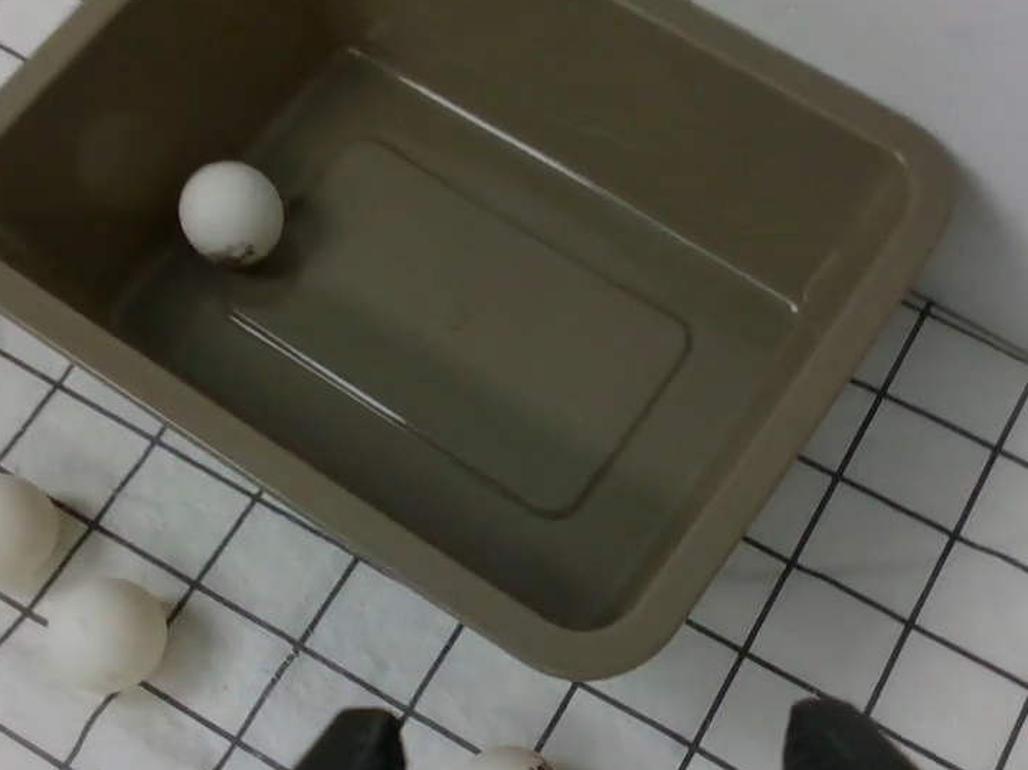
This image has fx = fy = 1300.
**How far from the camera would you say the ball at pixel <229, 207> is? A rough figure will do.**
Around 516 millimetres.

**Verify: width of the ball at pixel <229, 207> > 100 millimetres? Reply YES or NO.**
NO.

